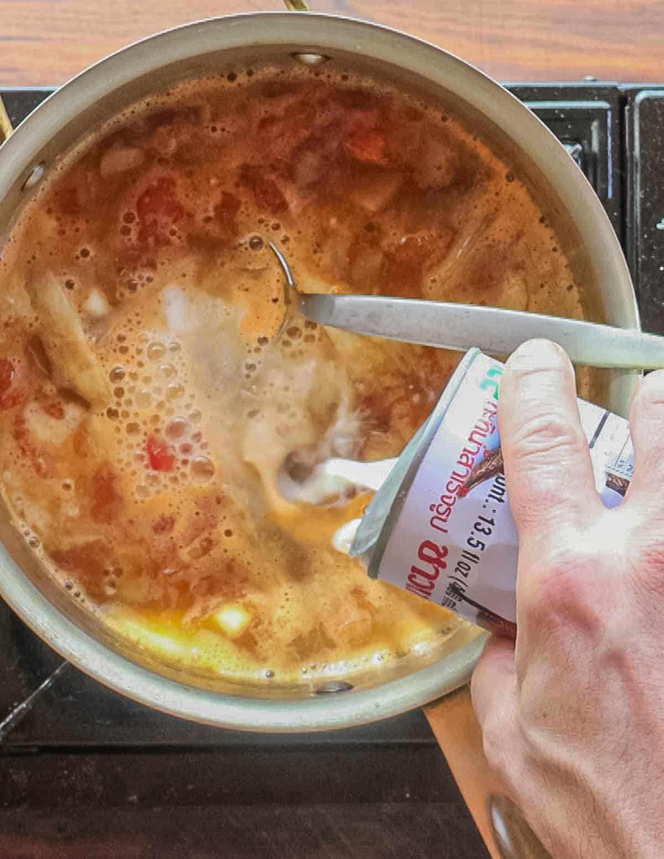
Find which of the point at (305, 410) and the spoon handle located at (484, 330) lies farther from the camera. The point at (305, 410)
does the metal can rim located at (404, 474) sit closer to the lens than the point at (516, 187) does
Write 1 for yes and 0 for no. 1
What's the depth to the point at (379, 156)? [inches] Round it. 20 in
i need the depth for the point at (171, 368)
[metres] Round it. 0.50 m
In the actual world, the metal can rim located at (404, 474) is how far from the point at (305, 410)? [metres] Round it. 0.11 m
